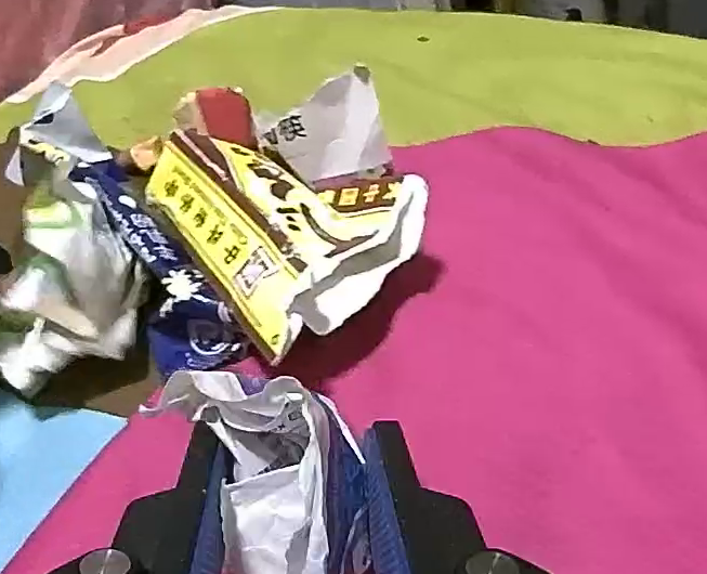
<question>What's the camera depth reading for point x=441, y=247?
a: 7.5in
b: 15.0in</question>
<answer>a</answer>
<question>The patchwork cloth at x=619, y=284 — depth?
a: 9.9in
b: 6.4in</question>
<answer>b</answer>
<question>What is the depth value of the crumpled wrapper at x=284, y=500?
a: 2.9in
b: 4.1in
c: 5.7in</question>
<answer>b</answer>
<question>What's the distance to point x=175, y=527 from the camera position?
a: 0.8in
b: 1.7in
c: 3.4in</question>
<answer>c</answer>
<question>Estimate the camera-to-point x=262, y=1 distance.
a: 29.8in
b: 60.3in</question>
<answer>a</answer>
